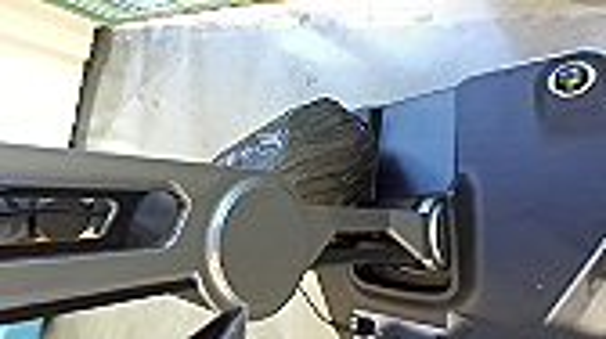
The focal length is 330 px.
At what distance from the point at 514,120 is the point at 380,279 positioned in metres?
0.375

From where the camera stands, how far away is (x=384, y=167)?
2.462 ft

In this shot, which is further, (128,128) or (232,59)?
(128,128)

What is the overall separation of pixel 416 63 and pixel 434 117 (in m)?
0.340

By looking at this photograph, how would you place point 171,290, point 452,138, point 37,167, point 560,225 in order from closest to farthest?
1. point 37,167
2. point 171,290
3. point 560,225
4. point 452,138

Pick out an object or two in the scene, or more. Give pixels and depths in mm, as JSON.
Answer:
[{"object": "bag", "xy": [330, 153], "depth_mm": 593}]

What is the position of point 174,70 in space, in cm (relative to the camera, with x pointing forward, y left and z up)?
(211.0, 81.8, 64.3)

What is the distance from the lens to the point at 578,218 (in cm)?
46.8

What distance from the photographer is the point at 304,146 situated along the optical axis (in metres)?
0.587

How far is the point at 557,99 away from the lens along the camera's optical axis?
1.674 feet

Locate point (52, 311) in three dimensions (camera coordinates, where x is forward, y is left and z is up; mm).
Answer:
(189, 145, -83)

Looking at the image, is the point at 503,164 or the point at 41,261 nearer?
the point at 41,261

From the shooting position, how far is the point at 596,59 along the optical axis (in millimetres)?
483

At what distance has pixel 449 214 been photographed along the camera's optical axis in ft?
1.793

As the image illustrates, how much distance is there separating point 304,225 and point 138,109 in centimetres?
253.9

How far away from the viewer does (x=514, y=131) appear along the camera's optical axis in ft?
1.787

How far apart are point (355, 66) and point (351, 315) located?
788mm

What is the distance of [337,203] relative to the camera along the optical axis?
23.71 inches
